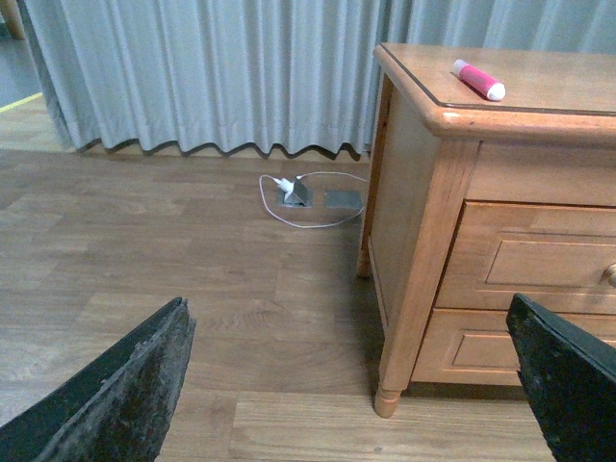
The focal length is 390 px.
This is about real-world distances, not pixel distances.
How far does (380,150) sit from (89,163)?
117.4 centimetres

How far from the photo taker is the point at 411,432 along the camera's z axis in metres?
0.614

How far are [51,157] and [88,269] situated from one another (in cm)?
76.3

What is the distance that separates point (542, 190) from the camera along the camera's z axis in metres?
0.369

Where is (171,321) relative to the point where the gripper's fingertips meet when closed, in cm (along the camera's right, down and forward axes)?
(-4.1, 0.1, -1.5)

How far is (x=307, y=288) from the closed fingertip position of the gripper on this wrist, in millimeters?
812

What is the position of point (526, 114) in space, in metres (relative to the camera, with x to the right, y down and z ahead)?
(0.184, -0.103, 0.320)

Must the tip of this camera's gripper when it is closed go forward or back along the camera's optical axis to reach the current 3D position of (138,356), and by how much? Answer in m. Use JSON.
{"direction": "back", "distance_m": 0.027}

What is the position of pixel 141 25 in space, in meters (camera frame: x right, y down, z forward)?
(-0.546, -0.693, 1.247)

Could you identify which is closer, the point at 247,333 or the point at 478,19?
the point at 247,333

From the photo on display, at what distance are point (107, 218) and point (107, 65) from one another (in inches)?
23.19

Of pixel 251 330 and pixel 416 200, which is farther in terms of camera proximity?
pixel 251 330

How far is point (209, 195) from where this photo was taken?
4.084ft

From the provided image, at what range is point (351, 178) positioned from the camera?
1.401 meters

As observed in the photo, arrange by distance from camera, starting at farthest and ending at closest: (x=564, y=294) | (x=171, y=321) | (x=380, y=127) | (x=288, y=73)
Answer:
1. (x=288, y=73)
2. (x=380, y=127)
3. (x=564, y=294)
4. (x=171, y=321)

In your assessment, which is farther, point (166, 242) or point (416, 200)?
point (166, 242)

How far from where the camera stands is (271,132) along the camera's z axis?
4.860 feet

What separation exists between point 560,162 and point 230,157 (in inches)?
51.18

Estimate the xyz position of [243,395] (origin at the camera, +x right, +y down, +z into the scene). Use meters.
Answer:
(-0.112, 0.276, 0.666)

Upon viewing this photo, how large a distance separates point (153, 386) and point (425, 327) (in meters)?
0.451

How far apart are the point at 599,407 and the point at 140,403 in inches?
3.45

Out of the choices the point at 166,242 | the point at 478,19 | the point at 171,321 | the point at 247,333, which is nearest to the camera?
the point at 171,321

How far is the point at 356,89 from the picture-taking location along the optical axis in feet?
4.512

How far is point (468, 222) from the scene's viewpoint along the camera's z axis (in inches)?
15.35

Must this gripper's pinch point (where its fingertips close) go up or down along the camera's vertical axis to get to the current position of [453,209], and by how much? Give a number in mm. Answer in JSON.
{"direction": "up", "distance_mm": 46}

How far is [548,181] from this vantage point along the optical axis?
1.191ft

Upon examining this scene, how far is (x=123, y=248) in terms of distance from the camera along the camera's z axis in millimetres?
1003
